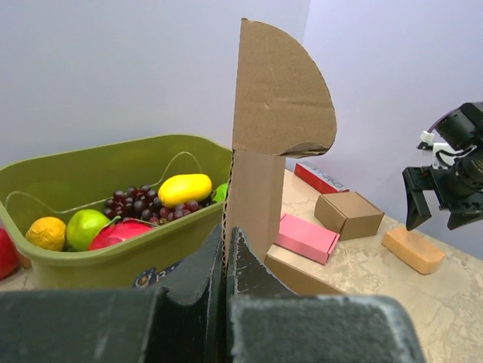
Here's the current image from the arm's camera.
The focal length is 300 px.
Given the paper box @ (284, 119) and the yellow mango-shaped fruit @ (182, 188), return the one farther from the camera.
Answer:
The yellow mango-shaped fruit
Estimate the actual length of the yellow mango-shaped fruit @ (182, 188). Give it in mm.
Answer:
106mm
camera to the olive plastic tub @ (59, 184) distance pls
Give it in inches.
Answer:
19.5in
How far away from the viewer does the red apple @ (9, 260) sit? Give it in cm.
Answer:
43.6cm
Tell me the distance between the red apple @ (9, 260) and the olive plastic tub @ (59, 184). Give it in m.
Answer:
0.133m
